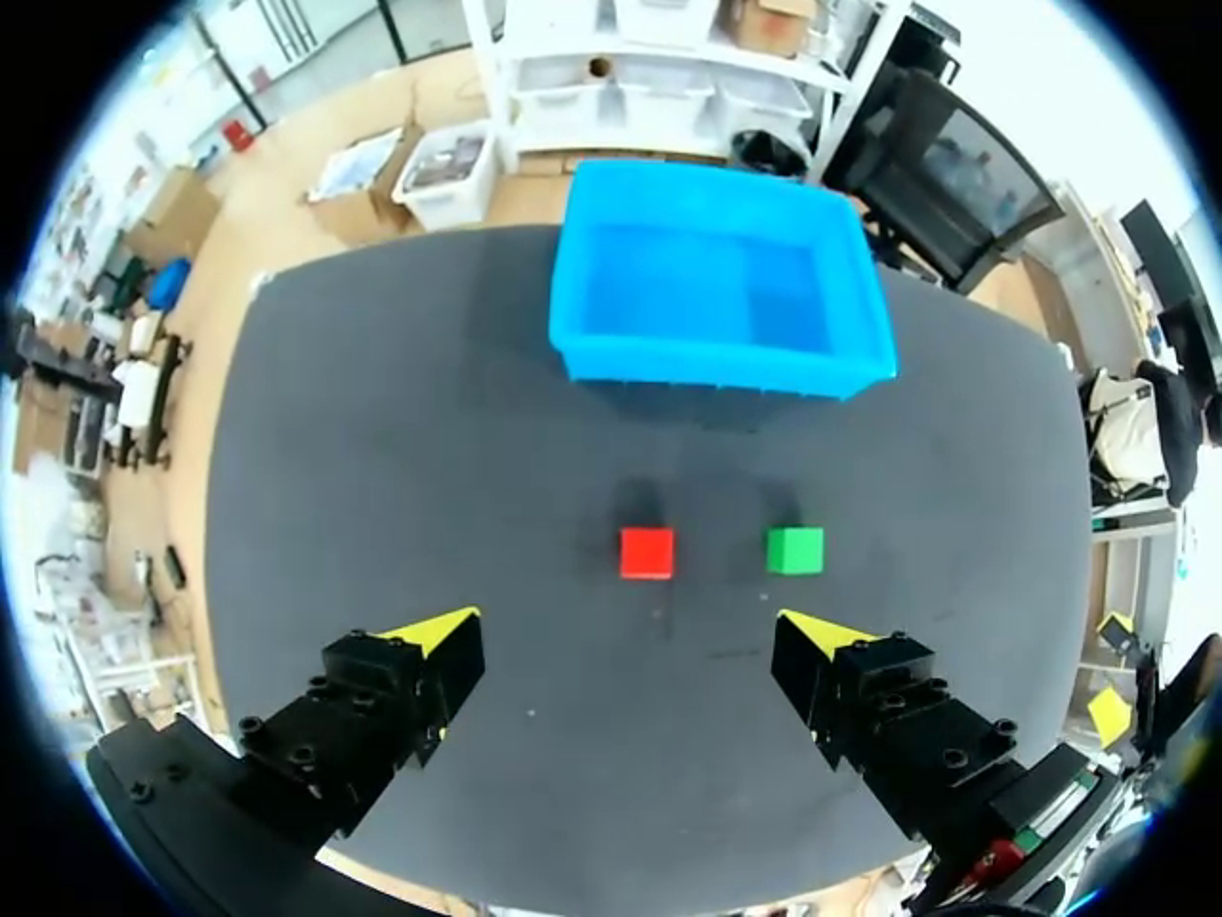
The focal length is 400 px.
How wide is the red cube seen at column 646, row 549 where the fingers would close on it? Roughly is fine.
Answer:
Approximately 0.03 m
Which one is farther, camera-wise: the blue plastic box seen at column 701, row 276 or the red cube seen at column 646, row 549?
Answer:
The blue plastic box
